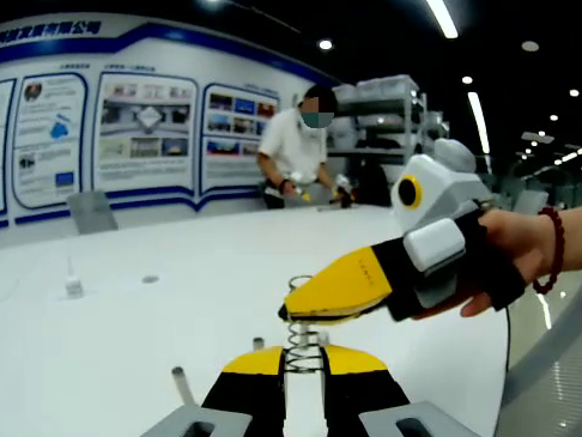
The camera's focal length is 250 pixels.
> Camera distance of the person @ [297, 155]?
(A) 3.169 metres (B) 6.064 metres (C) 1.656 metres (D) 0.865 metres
C
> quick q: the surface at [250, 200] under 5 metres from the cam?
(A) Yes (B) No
A
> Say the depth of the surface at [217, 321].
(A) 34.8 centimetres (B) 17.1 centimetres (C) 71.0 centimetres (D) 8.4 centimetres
A
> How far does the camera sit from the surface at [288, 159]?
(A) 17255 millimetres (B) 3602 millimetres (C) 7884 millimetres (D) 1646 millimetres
D
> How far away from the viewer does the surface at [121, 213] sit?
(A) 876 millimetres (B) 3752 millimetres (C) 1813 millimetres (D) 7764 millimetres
C
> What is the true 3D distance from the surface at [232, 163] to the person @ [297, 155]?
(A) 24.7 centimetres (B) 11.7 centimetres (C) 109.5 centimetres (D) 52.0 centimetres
C
